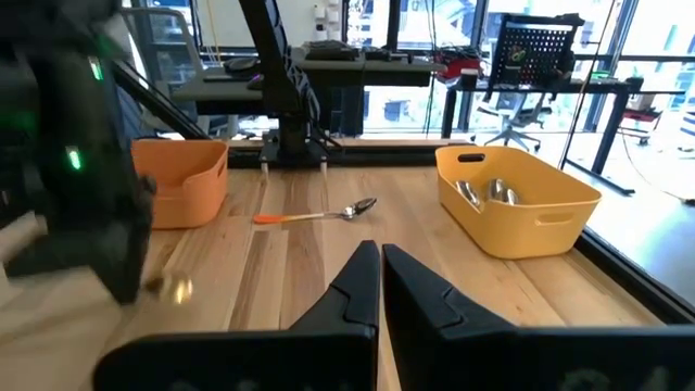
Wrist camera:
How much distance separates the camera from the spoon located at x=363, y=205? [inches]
19.9 inches

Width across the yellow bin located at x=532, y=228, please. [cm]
21.0 centimeters

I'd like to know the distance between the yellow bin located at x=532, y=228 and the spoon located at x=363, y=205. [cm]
22.0 centimeters

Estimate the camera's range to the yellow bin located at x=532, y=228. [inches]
15.4 inches

